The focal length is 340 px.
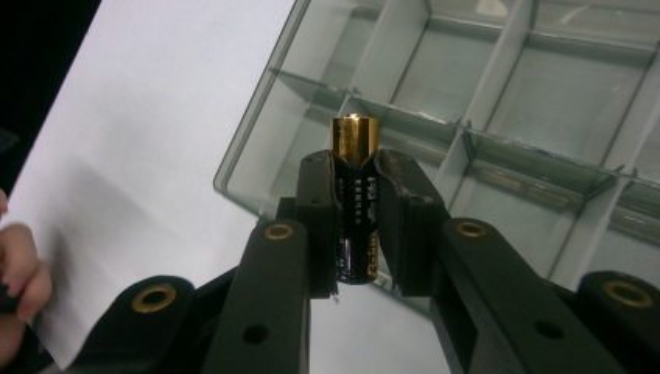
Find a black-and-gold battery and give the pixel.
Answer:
(355, 211)

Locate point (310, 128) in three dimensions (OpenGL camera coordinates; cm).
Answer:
(-1.0, 3.3, -19.0)

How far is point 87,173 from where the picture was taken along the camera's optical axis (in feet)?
0.932

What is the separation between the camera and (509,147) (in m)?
0.112

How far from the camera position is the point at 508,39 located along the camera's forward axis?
121 millimetres

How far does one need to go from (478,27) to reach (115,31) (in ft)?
1.033

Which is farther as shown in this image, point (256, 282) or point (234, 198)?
point (234, 198)

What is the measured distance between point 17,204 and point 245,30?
291 millimetres

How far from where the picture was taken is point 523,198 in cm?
13.9

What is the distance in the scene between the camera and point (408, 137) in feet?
0.530

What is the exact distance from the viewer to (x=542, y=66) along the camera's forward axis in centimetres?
14.5

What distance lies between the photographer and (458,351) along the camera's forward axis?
0.211 ft

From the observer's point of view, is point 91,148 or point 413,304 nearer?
point 413,304

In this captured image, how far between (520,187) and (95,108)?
1.106 feet

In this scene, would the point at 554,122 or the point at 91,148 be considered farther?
the point at 91,148

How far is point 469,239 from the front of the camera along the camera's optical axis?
0.067 meters

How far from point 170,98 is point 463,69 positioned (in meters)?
0.206

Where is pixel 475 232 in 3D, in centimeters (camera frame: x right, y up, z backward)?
(3.0, -0.9, -7.0)
